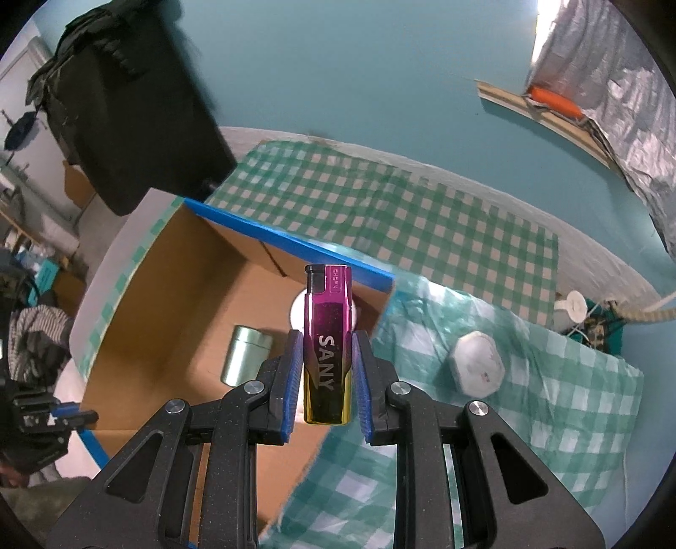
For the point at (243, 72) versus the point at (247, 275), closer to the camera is the point at (247, 275).
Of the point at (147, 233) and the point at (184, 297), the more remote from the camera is the point at (147, 233).
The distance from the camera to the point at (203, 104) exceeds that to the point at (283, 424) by 0.795 metres.
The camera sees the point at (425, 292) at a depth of 0.275 metres.
